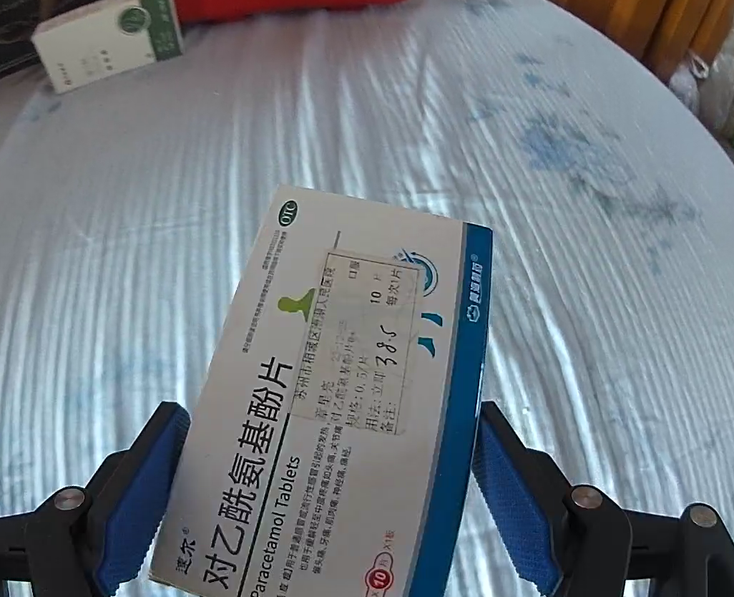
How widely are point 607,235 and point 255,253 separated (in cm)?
27.2

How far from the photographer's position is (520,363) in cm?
23.9

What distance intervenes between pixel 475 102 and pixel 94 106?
1.127 feet

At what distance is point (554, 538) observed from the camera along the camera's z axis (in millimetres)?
65

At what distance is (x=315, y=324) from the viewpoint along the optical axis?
113mm

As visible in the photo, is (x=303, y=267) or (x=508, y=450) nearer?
(x=508, y=450)

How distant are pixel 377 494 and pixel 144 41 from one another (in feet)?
1.397

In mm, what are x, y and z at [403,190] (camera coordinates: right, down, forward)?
(25, -73, 290)

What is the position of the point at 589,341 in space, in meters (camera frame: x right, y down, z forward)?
(0.139, 0.027, 0.249)

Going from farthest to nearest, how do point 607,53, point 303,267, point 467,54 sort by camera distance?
point 607,53, point 467,54, point 303,267

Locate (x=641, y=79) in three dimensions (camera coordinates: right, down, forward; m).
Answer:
(0.345, -0.263, 0.417)

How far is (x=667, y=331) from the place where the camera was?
10.11 inches

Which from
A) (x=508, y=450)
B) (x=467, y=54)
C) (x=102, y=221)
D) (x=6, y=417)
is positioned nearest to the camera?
(x=508, y=450)

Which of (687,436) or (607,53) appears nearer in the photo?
(687,436)

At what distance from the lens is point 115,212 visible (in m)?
0.265

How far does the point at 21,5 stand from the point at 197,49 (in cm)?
22.8

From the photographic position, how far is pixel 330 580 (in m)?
0.084

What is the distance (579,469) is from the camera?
212 millimetres

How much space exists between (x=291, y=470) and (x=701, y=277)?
35.0 centimetres

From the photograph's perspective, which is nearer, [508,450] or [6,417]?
[508,450]

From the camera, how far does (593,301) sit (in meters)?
0.262

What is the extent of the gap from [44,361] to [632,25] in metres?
0.910

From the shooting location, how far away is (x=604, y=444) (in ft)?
0.718
